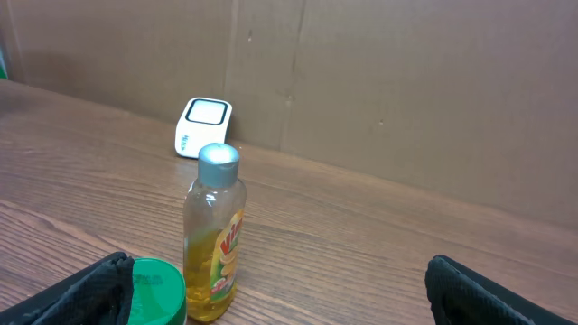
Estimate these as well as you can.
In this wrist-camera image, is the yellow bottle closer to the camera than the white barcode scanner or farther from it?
Closer.
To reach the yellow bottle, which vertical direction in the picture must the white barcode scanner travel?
Down.
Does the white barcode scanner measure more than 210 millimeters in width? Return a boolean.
False
